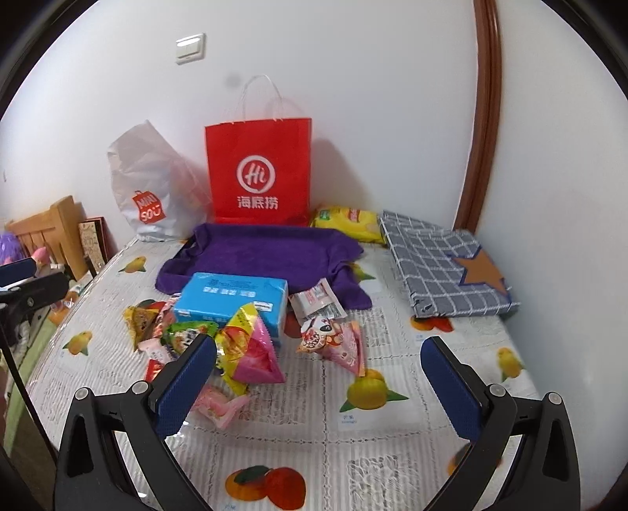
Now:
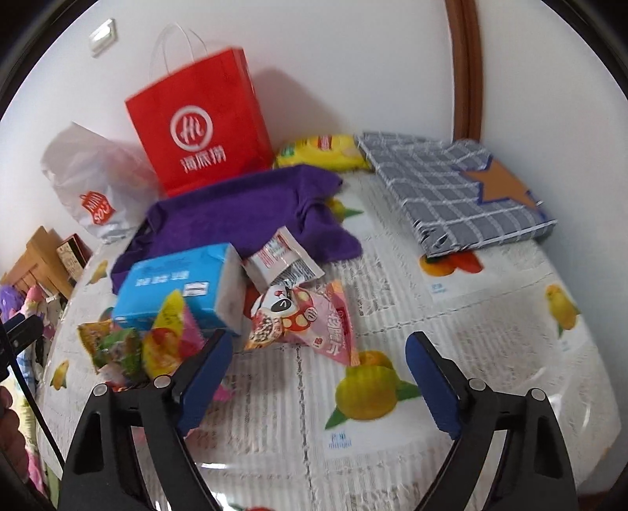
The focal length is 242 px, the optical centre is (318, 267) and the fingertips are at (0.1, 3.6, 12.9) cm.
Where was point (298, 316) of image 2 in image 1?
[335, 337]
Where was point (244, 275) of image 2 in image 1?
[288, 305]
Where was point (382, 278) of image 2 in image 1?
[383, 325]
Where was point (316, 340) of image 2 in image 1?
[343, 353]
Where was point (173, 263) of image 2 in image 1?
[240, 283]
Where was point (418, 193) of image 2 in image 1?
[417, 272]
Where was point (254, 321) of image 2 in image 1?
[305, 335]
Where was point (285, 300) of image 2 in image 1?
[328, 326]
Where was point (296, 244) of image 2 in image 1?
[331, 292]
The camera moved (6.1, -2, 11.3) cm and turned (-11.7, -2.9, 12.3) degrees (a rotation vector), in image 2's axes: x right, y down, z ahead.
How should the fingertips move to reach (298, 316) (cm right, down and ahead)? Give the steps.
Match in image 1: (335, 337)
Lens distortion: small
Corrected for the turn = (335, 337) rotated by (11.7, 2.9, -12.3) degrees = (355, 280)
Shift in x = 355 - 298 = 57 px
Pixels from centre = 355 - 318 = 37 px
Depth = (focal length * move right - pixels from centre * move ahead) / shift = (242 * 6.1 - 37 * 11.3) / 57 = (1476.2 - 418.1) / 57 = 1058.1 / 57 = 18.6 cm
Right of the camera = (x - centre x) * depth / focal length = (298 - 318) * 18.6 / 242 = -1.5 cm
Down from the camera = (y - centre y) * depth / focal length = (316 - 267) * 18.6 / 242 = 3.8 cm
From the fingertips = (right, down, depth) - fingertips = (-1.5, 3.8, 18.6) - (0.1, 3.6, 12.9) = (-1.6, 0.2, 5.7) cm
Is that point where the fingertips would close? no
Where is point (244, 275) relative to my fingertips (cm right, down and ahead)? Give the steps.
Match in image 1: (288, 305)
Lens distortion: small
Corrected for the turn = (288, 305) rotated by (11.7, 2.9, -12.3) degrees = (304, 260)
Shift in x = 304 - 244 = 60 px
Pixels from centre = 304 - 318 = -14 px
Depth = (focal length * move right - pixels from centre * move ahead) / shift = (242 * 6.1 - (-14) * 11.3) / 60 = (1476.2 - (-158.2)) / 60 = 1634.4 / 60 = 27.2 cm
Right of the camera: about -8.7 cm
Down from the camera: about 0.9 cm
From the fingertips = (right, down, depth) - fingertips = (-8.7, 0.9, 27.2) - (0.1, 3.6, 12.9) = (-8.8, -2.7, 14.3) cm
Is that point where the fingertips would close? no
